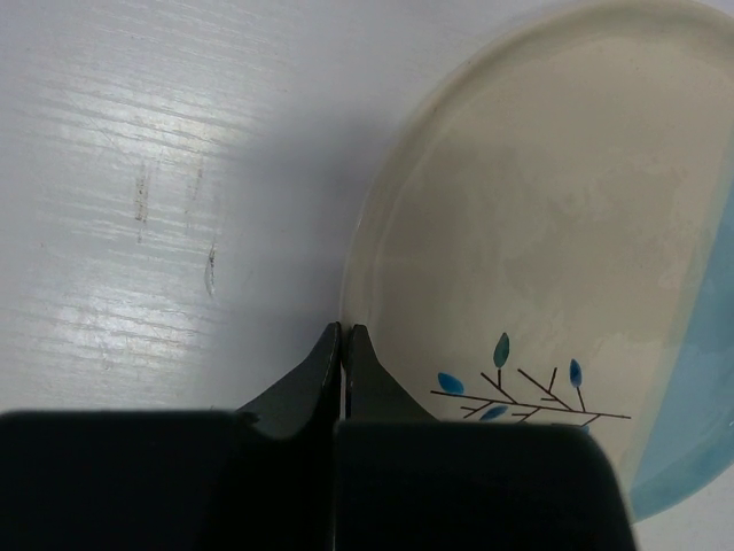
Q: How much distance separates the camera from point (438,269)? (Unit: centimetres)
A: 15.9 cm
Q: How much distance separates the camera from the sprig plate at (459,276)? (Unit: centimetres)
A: 16.1 cm
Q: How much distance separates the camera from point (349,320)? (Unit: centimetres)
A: 15.6 cm
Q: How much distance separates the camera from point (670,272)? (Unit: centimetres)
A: 17.6 cm
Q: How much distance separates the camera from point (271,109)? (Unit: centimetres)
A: 13.6 cm
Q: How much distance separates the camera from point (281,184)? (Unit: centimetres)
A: 14.2 cm
